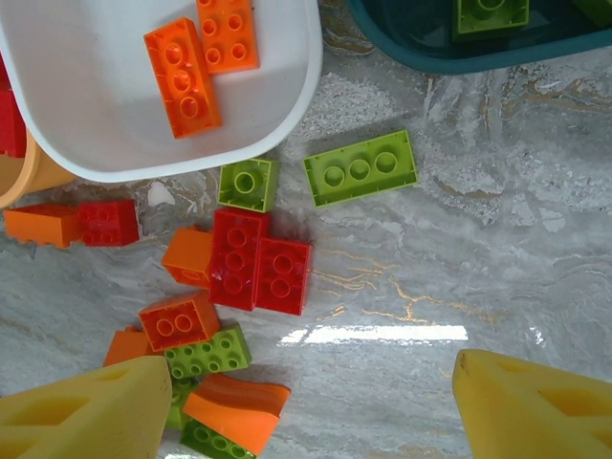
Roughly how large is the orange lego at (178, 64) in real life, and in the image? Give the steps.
True size ≈ 6.4 cm
Edges: (167, 25), (199, 131)
Apparent size = √((199 - 167)² + (131 - 25)²) = 111 px
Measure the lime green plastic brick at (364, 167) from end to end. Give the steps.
True size ≈ 6.3 cm
Edges: (309, 181), (412, 156)
Apparent size = √((412 - 309)² + (181 - 156)²) = 106 px
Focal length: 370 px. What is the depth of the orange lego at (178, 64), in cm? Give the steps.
Depth = focal length · true size / apparent size = 370 · 6.4 / 111 = 21.3 cm
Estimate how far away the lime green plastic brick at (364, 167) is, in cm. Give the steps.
Depth = focal length · true size / apparent size = 370 · 6.3 / 106 = 22.0 cm
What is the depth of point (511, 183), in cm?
21.7
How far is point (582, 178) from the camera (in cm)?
20.9
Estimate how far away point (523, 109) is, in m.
0.208
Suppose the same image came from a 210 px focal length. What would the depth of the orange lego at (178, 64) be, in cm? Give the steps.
Depth = focal length · true size / apparent size = 210 · 6.4 / 111 = 12.1 cm
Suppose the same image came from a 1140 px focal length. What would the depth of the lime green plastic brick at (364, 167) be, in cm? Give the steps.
Depth = focal length · true size / apparent size = 1140 · 6.3 / 106 = 67.8 cm
